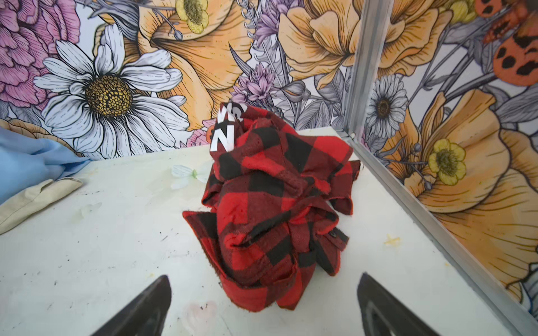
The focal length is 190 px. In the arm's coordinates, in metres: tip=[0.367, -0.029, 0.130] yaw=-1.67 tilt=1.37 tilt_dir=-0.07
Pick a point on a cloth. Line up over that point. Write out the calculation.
Cloth: pixel (262, 268)
Spot straight below the gripper: below the image
Error right in the image: about -0.004 m
Error up in the image: about 0.033 m
Image right, in the arm's axes = (cos(yaw), sin(yaw)) = (cos(-1.67), sin(-1.67)) = (-0.099, -0.995)
Image up, in the arm's axes = (-sin(yaw), cos(yaw)) = (0.995, -0.099)
Move = error right * image right + error up * image up = -0.004 * (-0.099, -0.995) + 0.033 * (0.995, -0.099) = (0.033, 0.001) m
New position = tip + move = (0.367, -0.029) + (0.033, 0.001) = (0.400, -0.028) m
Distance to move = sqrt(0.033^2 + 0.001^2) = 0.033 m
Lined up before the move (within 0.02 m)? 0.033 >= 0.02, so no
